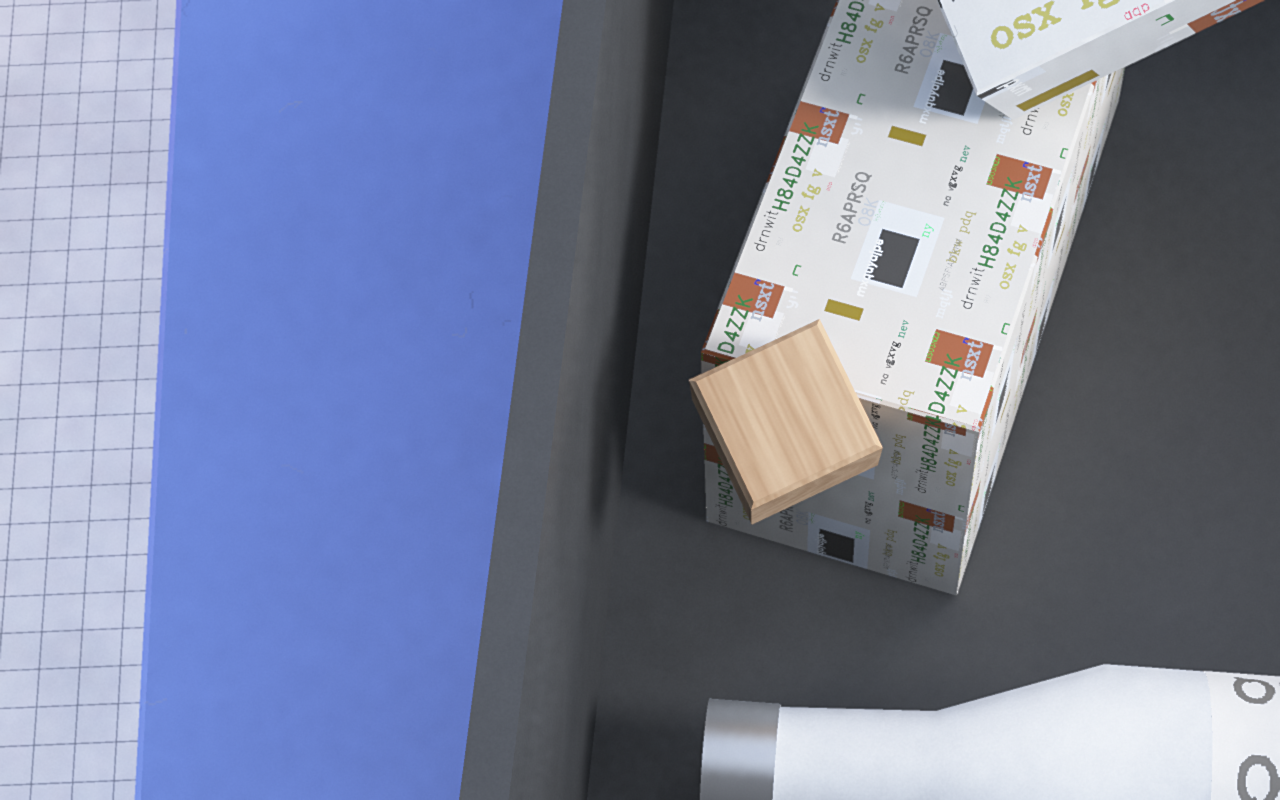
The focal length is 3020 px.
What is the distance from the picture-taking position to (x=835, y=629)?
768 mm

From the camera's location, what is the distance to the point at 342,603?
77.9cm

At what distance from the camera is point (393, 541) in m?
0.79

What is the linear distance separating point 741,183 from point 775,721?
0.600 feet

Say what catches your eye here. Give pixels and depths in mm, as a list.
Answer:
- box (909,278): 710 mm

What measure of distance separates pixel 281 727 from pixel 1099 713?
0.21 metres

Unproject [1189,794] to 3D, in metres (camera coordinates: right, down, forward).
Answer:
(0.124, 0.089, 0.682)

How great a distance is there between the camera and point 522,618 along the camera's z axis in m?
0.59

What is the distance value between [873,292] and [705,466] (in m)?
0.07

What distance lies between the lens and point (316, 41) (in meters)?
0.86

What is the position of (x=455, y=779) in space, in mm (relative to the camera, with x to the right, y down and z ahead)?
(-46, 95, 755)

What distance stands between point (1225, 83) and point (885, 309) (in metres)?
0.18

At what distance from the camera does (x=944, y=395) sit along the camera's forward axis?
27.37 inches

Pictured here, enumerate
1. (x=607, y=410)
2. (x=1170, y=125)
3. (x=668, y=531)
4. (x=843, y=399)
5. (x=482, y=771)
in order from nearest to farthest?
(x=482, y=771) < (x=843, y=399) < (x=607, y=410) < (x=668, y=531) < (x=1170, y=125)

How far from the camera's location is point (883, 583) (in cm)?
77.3

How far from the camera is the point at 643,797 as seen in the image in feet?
2.45

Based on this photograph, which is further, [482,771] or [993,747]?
[993,747]

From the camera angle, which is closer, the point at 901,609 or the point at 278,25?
the point at 901,609
